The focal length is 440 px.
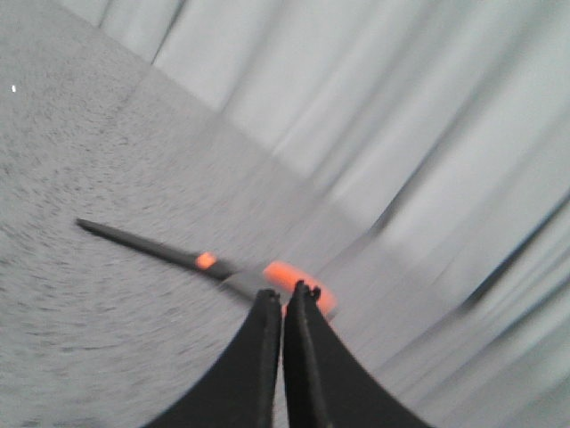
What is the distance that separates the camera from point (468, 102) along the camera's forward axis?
0.631m

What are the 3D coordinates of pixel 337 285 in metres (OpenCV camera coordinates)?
(0.051, 0.086, 0.424)

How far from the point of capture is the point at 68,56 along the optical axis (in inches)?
16.14

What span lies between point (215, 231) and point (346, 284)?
16.7 centimetres

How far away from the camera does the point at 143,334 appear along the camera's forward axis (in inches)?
8.23

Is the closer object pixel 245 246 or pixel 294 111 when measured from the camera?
pixel 245 246

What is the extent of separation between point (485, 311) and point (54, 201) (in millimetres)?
741

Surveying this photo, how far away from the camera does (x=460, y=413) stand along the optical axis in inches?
16.52

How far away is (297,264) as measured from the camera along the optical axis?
0.397m

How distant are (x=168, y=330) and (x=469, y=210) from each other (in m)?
0.562

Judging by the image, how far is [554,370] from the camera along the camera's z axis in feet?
2.732

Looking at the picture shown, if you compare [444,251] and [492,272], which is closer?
[444,251]

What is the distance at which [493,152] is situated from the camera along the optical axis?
637 mm

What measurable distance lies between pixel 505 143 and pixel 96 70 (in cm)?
53.8

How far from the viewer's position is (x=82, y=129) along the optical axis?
32.0cm

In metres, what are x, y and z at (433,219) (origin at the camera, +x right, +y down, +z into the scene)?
(0.228, 0.036, 0.680)

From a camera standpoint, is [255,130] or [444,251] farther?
[444,251]

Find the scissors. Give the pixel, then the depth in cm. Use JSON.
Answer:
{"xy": [207, 262], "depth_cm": 28.2}
